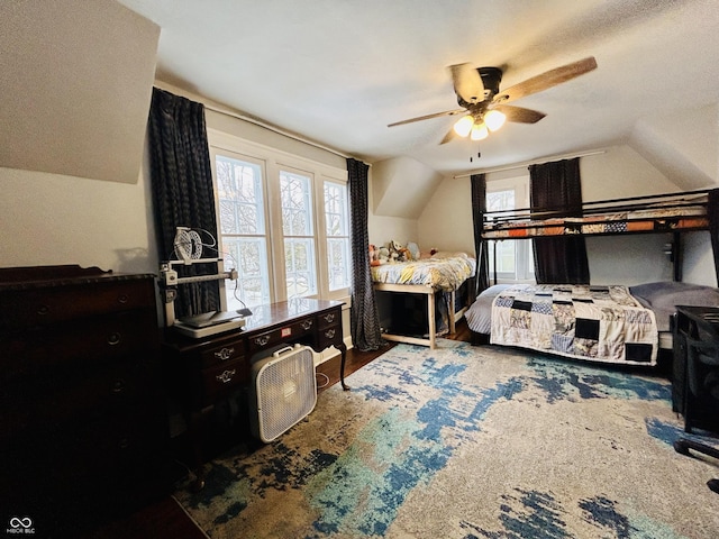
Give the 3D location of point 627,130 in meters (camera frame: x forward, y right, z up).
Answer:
(3.08, 2.93, 1.52)

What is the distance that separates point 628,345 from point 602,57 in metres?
2.18

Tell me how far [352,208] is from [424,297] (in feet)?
4.94

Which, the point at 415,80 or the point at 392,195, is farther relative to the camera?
the point at 392,195

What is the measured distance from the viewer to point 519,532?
113 centimetres

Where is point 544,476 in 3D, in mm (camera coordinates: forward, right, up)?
(1400, 919, -1031)

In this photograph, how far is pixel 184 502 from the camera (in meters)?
1.36

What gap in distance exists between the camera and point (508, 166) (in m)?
4.29

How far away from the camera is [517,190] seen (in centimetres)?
431

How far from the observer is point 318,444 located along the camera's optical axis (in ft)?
5.62

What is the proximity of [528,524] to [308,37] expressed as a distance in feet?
8.10

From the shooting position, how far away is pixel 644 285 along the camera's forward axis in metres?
3.06

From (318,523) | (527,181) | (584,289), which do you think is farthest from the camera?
(527,181)

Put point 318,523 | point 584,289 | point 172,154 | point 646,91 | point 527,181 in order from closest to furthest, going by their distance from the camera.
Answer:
point 318,523
point 172,154
point 646,91
point 584,289
point 527,181

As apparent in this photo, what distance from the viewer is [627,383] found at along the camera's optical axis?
7.44 feet

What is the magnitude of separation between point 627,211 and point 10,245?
4857 millimetres

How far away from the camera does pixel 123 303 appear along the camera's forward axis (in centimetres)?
123

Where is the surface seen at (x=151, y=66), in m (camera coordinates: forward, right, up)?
(1.41, -1.05, 1.02)

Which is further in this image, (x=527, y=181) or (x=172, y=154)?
(x=527, y=181)

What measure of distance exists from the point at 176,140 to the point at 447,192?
4.10 metres

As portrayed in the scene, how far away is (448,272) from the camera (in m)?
3.36

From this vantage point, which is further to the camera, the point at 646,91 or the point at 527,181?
the point at 527,181

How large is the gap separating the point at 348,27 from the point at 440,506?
2.31 meters
